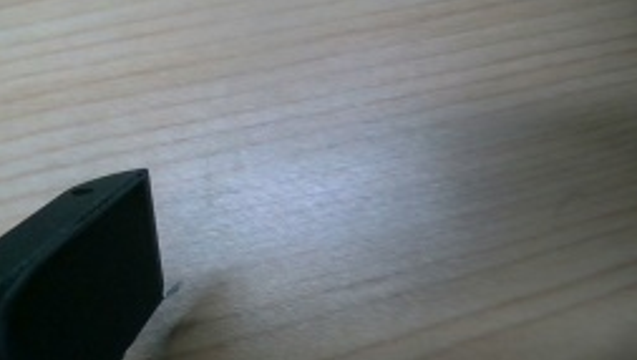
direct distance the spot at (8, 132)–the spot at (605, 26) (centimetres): 13.9
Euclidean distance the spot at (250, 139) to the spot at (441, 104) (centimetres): 4.3
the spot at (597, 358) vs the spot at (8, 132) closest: spot at (597, 358)
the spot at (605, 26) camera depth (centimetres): 12.3
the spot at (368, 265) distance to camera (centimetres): 10.6
